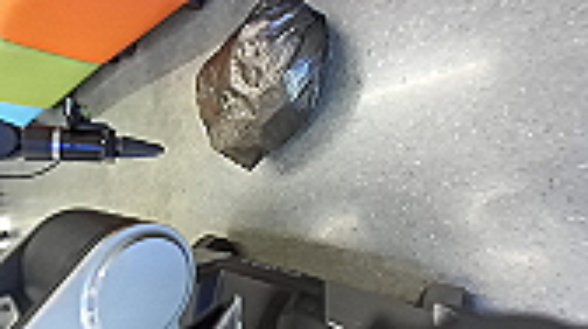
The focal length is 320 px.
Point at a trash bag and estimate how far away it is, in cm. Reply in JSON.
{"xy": [264, 82], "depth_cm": 63.2}
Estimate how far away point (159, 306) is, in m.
0.309
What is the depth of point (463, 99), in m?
0.582
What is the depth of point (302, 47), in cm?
61.6
